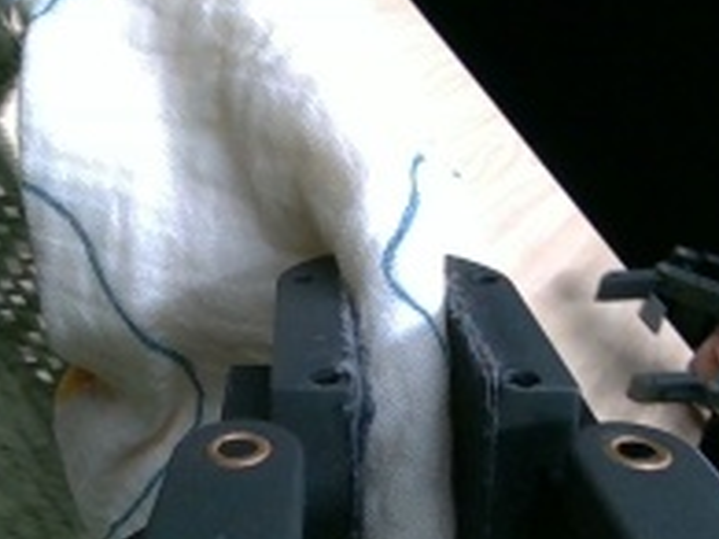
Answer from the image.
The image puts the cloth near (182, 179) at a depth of 0.113 m.
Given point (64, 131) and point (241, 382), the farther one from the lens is point (64, 131).
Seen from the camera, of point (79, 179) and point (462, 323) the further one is point (79, 179).
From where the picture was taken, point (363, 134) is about 0.096 m away.
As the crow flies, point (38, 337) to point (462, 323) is 0.223 m.
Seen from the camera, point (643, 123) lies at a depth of 1.014 m.
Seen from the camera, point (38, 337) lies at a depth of 0.274 m.
